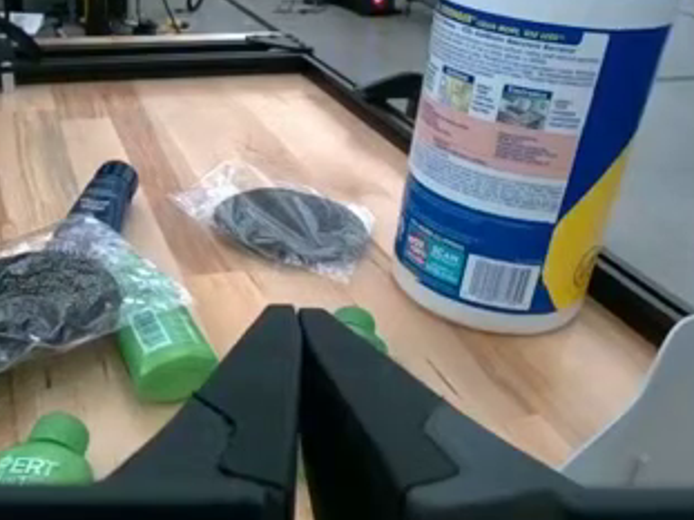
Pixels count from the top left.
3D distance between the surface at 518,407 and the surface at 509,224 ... 8.6 cm
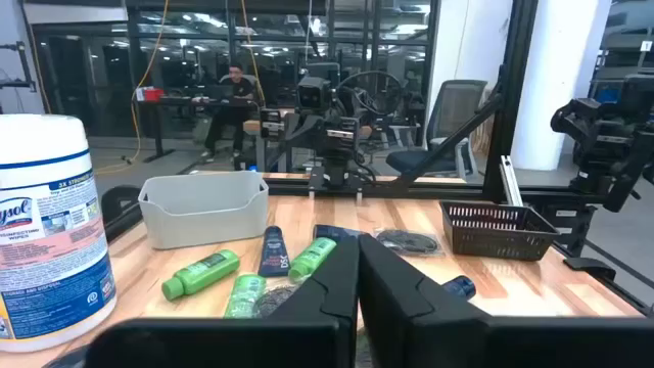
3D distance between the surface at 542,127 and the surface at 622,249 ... 154.0 cm
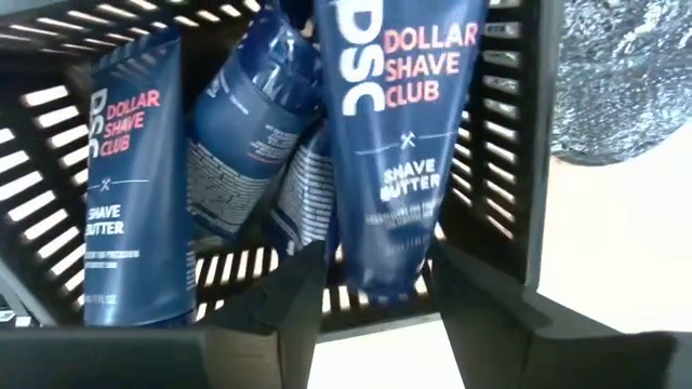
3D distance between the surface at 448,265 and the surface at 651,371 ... 5.3 cm
